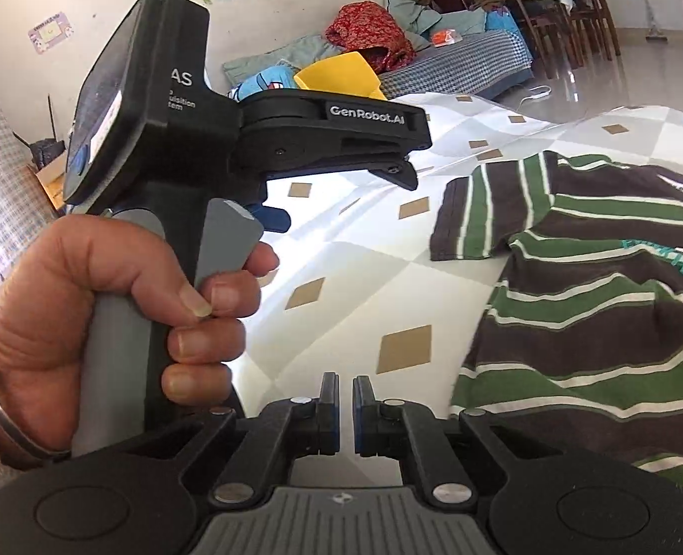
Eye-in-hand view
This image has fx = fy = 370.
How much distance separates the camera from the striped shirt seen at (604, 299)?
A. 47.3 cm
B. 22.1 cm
B. 22.1 cm
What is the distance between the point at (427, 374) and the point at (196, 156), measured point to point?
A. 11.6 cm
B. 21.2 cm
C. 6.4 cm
B. 21.2 cm
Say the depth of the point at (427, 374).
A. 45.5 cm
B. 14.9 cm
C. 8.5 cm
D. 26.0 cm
D. 26.0 cm
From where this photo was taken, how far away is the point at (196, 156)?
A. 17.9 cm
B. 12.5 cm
B. 12.5 cm
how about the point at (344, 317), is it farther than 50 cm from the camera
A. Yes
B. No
B. No
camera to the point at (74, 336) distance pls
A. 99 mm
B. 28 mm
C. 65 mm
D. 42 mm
A. 99 mm
